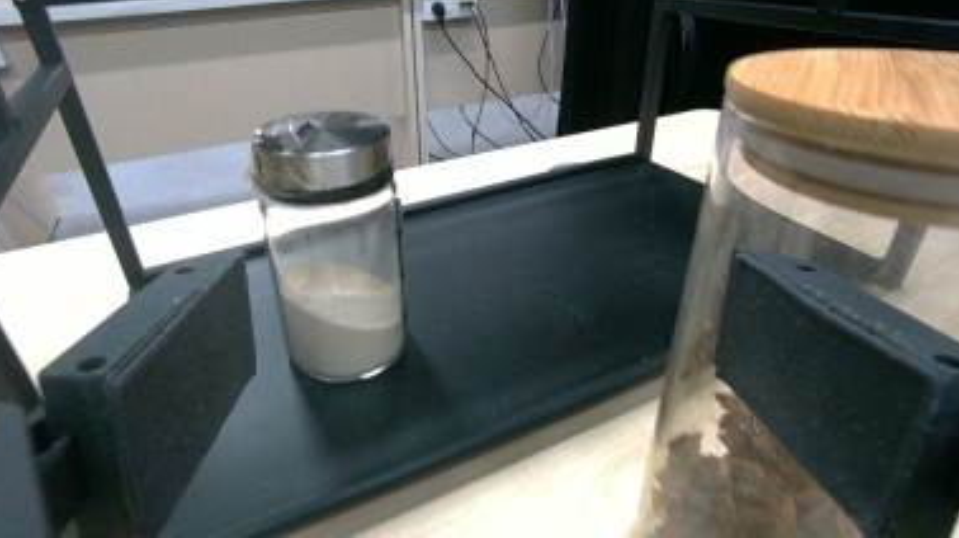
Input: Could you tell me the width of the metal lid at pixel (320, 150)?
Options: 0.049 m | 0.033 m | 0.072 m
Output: 0.049 m
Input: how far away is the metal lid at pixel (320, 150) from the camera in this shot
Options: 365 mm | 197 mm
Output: 197 mm
